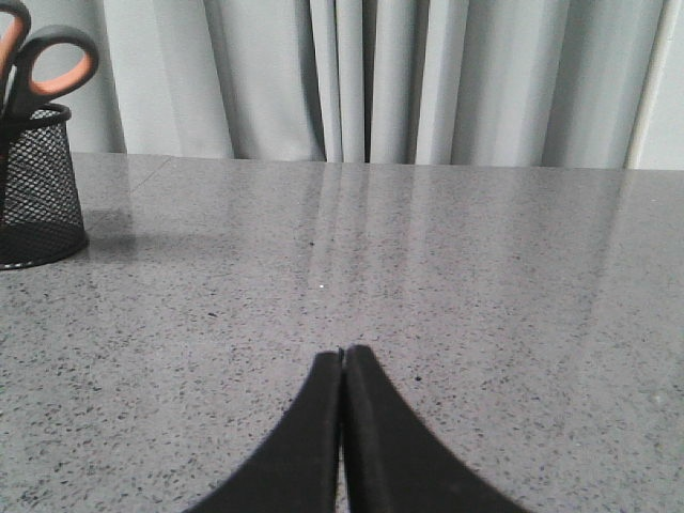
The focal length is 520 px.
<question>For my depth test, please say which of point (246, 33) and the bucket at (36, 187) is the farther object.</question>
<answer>Point (246, 33).</answer>
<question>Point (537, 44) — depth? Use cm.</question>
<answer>Approx. 61.3 cm.</answer>
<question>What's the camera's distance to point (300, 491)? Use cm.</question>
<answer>Approx. 6.5 cm.</answer>
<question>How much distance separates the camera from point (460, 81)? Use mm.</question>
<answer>Approx. 640 mm.</answer>
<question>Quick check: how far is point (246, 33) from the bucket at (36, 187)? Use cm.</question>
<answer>Approx. 35.5 cm.</answer>
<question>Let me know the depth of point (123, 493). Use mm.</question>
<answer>Approx. 195 mm.</answer>
